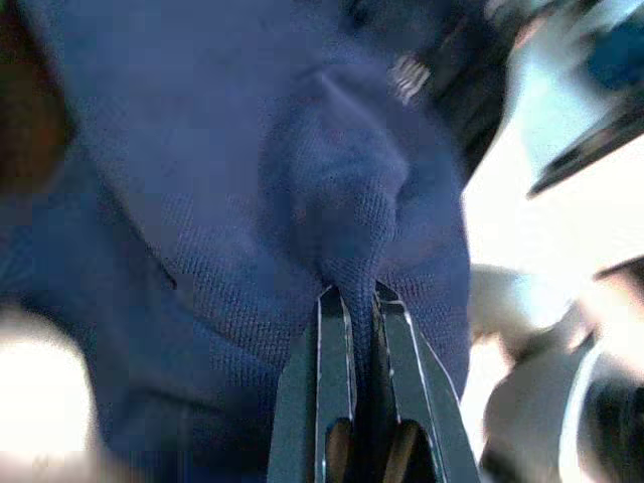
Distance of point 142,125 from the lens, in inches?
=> Approximately 4.7 inches.
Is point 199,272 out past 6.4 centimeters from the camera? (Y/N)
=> Y
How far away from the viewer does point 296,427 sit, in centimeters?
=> Depth: 6.0 centimeters.
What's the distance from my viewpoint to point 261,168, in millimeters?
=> It's 125 millimeters away.
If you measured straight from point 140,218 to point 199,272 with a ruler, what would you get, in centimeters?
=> Estimated: 2.3 centimeters.
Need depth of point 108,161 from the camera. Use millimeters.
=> Estimated at 116 millimeters.
